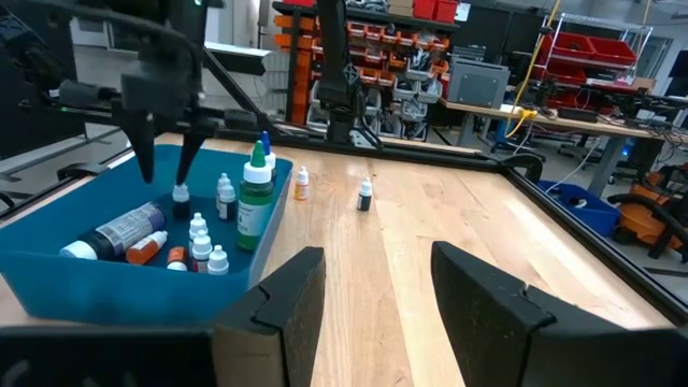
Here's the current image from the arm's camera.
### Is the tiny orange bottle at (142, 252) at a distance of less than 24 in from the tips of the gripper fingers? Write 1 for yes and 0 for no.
1

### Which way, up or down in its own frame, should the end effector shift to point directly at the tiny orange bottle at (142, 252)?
down

